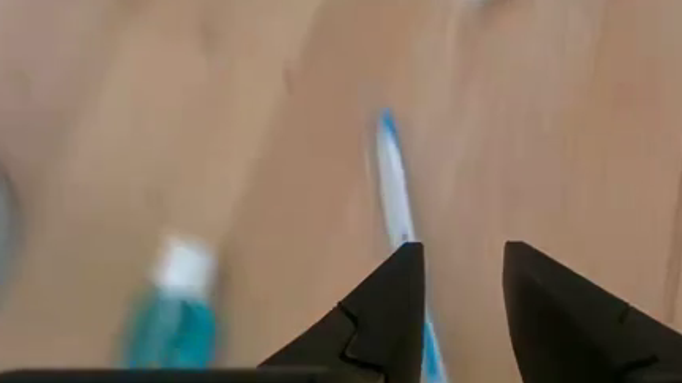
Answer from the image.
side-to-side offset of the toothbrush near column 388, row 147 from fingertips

About 2.1 cm to the left.

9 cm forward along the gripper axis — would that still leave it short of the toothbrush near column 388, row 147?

Yes

